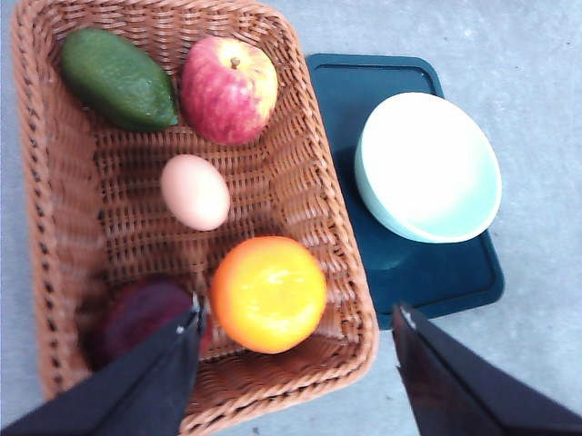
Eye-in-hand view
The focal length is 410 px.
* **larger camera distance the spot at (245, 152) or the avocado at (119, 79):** The spot at (245, 152).
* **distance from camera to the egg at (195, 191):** 28.2 centimetres.
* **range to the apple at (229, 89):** 28.1 centimetres.
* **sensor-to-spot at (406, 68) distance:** 45.7 centimetres.
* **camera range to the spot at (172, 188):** 28.4 centimetres.
